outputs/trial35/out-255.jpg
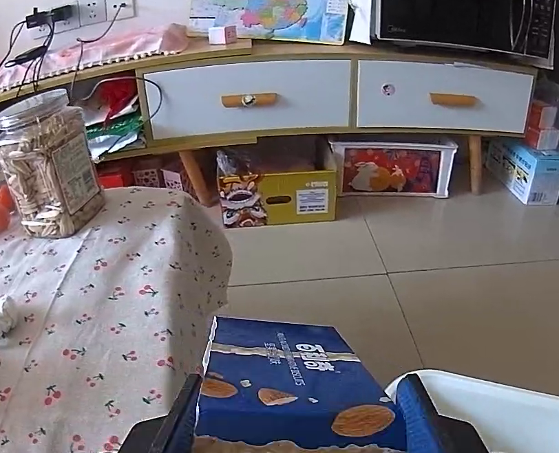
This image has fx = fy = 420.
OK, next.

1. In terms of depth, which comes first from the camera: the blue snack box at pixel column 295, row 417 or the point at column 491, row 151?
The blue snack box at pixel column 295, row 417
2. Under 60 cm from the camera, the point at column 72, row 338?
Yes
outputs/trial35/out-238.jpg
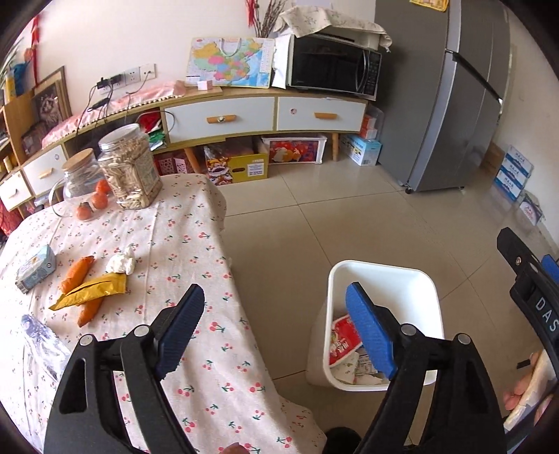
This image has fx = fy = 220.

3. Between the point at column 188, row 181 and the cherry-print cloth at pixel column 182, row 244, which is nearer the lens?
The cherry-print cloth at pixel column 182, row 244
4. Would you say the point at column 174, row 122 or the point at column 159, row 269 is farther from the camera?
The point at column 174, row 122
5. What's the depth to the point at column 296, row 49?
61.7 cm
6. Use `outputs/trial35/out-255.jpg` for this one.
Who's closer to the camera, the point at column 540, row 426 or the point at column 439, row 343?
The point at column 540, row 426
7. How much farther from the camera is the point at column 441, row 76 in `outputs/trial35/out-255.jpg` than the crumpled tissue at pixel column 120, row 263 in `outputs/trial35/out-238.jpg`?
67.5 cm
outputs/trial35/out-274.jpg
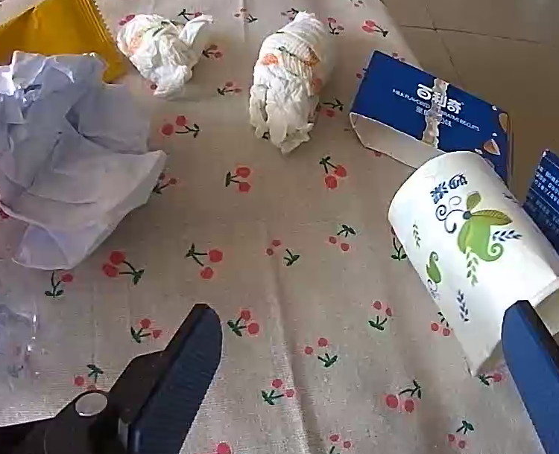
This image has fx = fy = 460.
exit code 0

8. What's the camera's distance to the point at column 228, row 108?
22.9 cm
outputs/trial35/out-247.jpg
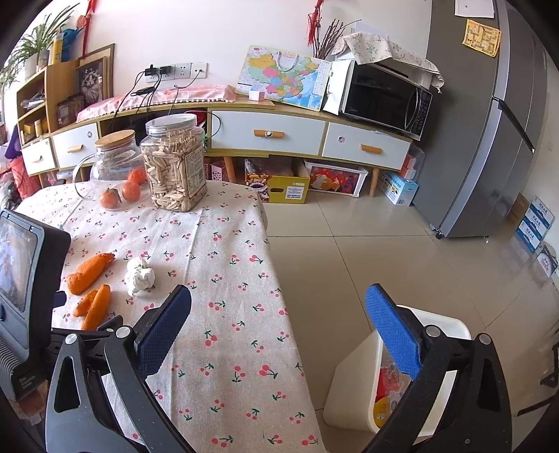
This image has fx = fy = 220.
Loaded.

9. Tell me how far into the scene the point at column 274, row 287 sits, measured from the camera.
26.1 cm
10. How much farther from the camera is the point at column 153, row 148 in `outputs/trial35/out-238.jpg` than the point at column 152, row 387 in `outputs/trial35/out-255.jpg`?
48.4 cm
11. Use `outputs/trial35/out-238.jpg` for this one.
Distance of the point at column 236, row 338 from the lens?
22.3 cm
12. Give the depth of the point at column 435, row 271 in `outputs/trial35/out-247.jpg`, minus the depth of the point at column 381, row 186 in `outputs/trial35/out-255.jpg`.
-36.4 cm
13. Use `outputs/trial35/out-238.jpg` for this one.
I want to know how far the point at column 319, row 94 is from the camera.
82.6 cm
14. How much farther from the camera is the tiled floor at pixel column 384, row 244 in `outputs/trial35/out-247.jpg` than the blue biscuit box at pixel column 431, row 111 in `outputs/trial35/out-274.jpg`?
60.9 cm
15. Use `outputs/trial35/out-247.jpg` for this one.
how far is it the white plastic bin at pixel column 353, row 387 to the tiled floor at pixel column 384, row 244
68.2 cm
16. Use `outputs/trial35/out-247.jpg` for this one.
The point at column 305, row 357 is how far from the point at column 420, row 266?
63.3 cm
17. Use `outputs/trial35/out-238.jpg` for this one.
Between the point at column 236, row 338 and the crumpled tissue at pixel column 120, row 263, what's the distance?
19.1 cm
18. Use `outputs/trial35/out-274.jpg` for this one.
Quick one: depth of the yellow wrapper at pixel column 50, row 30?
20.2 cm
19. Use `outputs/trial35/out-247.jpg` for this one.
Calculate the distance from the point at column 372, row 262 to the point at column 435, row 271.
33.8 cm
